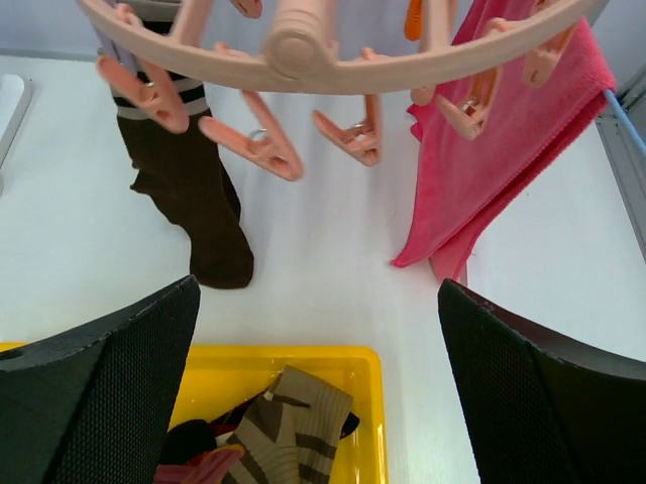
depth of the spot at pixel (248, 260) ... 448 millimetres
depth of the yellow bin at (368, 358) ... 374 millimetres
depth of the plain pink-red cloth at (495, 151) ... 355 millimetres
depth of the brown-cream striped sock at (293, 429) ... 352 millimetres
